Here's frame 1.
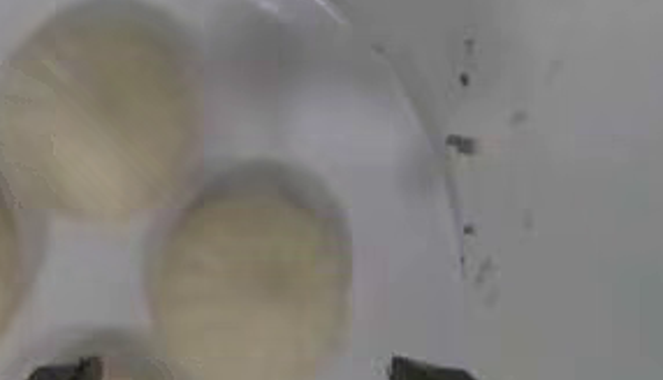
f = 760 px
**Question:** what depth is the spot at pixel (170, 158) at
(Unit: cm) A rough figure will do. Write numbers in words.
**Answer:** Thirty centimetres

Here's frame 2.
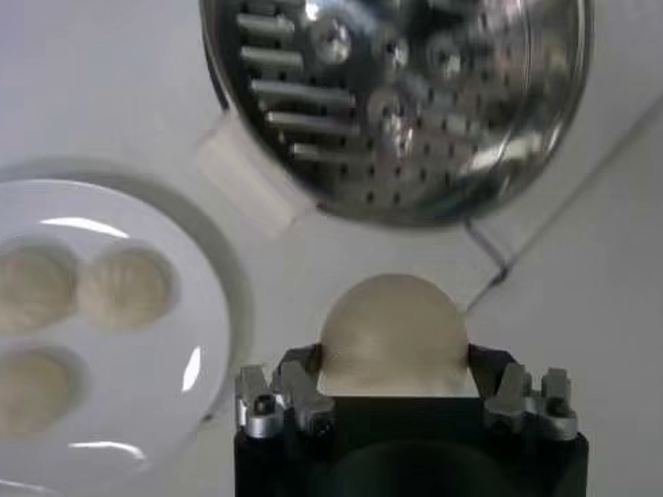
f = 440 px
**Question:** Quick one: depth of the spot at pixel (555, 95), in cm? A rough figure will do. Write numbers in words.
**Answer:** Thirty-five centimetres

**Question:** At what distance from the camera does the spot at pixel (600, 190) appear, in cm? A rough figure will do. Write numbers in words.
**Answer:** Sixty-two centimetres

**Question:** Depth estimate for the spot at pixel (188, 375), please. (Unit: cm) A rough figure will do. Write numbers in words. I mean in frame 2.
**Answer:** Fifty-two centimetres

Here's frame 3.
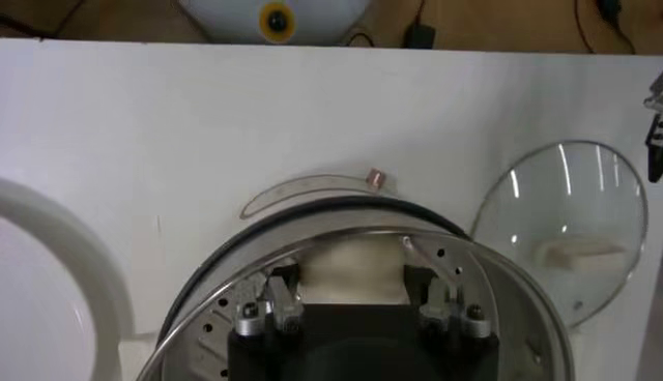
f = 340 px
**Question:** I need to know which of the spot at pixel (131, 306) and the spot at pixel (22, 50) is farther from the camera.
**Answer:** The spot at pixel (131, 306)

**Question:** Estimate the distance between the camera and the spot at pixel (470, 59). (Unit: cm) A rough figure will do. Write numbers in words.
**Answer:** Forty centimetres

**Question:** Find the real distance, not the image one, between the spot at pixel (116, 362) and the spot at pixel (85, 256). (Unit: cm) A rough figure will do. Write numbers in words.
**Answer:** Thirteen centimetres

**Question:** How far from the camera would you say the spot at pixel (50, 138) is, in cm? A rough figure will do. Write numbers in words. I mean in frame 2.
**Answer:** Forty-six centimetres

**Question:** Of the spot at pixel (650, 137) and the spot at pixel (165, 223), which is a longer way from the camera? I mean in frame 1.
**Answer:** The spot at pixel (650, 137)

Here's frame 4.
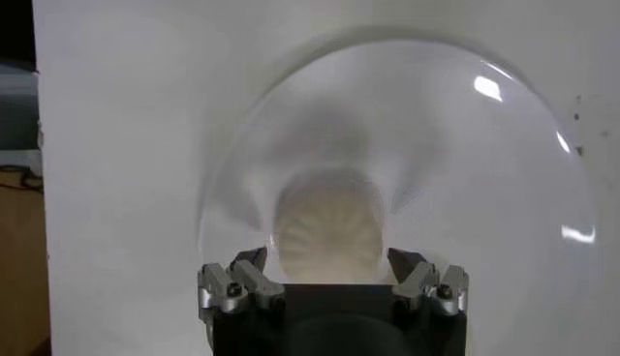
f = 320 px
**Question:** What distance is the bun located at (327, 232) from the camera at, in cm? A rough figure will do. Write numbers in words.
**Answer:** Twenty-seven centimetres

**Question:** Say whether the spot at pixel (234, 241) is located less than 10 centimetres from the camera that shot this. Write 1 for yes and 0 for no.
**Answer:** 0

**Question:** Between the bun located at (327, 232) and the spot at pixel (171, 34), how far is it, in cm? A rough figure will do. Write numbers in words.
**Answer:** Twenty centimetres

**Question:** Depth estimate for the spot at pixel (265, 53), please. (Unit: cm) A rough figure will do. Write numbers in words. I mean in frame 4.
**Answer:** Twenty-five centimetres

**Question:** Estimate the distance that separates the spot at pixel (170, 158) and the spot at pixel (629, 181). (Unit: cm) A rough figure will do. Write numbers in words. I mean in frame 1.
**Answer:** Twenty-one centimetres

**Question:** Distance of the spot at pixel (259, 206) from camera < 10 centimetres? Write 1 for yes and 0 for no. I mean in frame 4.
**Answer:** 0

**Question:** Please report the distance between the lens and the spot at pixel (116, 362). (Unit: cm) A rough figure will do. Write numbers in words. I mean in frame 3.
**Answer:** Thirty-nine centimetres

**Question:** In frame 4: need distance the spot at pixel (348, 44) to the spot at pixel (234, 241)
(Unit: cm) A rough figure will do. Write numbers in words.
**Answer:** Eighteen centimetres

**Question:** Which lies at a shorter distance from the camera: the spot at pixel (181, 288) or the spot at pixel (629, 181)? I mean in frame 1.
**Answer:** The spot at pixel (181, 288)

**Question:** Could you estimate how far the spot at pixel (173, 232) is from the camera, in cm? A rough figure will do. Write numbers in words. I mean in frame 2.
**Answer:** Forty-nine centimetres

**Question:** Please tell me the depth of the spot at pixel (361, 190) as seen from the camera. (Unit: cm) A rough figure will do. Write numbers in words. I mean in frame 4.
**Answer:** Twenty-six centimetres

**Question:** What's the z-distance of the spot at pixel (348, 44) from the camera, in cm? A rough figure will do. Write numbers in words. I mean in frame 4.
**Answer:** Twenty-six centimetres

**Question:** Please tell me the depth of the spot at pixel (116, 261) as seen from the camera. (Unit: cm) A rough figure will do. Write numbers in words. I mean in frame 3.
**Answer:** Thirty-six centimetres

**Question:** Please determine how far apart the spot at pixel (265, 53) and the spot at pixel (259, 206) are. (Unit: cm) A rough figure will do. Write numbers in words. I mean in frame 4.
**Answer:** Twelve centimetres

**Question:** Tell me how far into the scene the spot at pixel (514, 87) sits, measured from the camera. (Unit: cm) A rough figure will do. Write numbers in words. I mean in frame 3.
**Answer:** Forty-two centimetres

